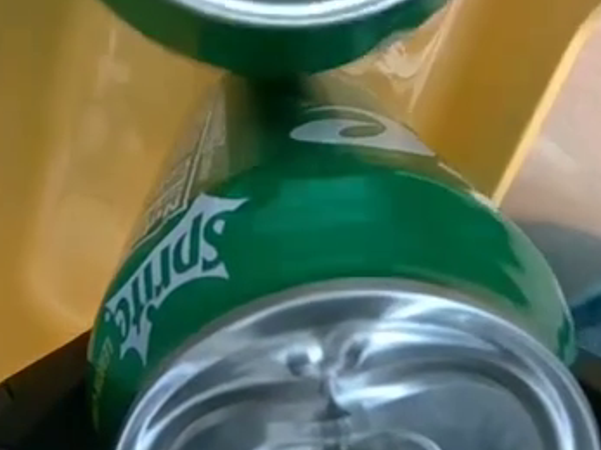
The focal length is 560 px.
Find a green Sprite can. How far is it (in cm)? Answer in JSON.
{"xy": [340, 400], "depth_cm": 5.9}
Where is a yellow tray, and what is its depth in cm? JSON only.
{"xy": [35, 104], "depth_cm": 15.6}
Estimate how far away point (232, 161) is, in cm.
7.6
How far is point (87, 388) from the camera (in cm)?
7.4
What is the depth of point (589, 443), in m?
0.061
